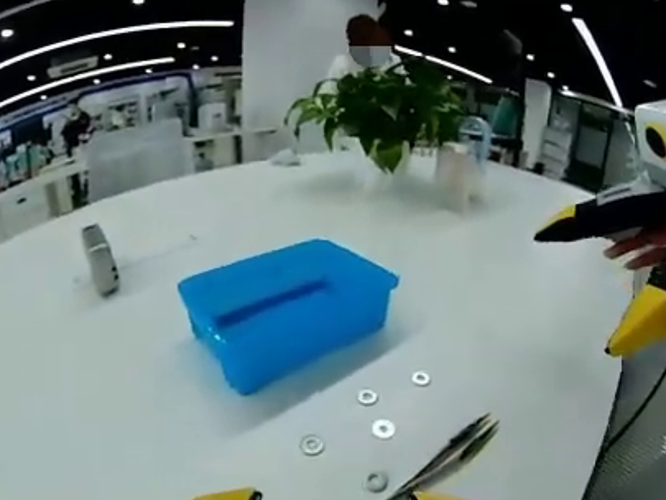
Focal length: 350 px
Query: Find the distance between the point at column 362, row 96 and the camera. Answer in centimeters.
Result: 68.8 centimeters, roughly.
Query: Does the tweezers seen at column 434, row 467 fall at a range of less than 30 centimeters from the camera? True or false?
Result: True
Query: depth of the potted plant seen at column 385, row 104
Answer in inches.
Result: About 25.4 inches.
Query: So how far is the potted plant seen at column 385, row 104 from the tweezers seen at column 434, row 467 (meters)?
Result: Roughly 0.632 meters.
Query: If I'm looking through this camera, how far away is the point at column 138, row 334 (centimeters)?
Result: 30.7 centimeters.
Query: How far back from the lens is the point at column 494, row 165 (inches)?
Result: Somewhere near 58.7 inches.
